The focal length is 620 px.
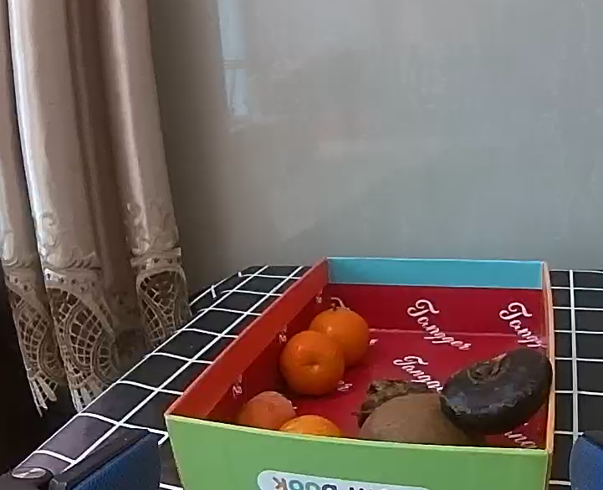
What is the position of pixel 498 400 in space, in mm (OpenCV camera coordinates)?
(80, 64, 243)

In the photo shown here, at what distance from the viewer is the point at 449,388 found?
26.4 cm

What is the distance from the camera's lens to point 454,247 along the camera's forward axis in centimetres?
63.4

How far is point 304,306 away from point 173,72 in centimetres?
39.5

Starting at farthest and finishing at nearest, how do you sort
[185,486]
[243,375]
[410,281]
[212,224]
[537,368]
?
[212,224] → [410,281] → [243,375] → [185,486] → [537,368]

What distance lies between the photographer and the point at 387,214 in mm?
652

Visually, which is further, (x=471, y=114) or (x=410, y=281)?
(x=471, y=114)

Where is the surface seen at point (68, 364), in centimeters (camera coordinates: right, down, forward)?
(-25.5, 12.5, 63.6)

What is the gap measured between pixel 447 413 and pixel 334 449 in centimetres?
5.8

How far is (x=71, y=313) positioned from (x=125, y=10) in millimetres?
320

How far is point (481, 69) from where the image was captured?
1.901ft

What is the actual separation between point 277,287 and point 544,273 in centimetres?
27.0

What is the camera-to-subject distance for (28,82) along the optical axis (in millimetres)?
574

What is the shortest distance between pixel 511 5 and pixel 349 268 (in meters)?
0.314

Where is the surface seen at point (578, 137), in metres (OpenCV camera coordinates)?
(0.266, -0.108, 0.560)

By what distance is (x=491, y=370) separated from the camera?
0.258m

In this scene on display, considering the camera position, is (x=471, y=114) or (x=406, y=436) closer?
(x=406, y=436)

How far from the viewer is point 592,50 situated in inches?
21.04

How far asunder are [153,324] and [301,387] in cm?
35.9

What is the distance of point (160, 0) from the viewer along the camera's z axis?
0.683 m

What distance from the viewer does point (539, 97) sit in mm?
565

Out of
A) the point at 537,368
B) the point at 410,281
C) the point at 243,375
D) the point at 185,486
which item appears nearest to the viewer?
the point at 537,368

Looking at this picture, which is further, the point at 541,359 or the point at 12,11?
the point at 12,11
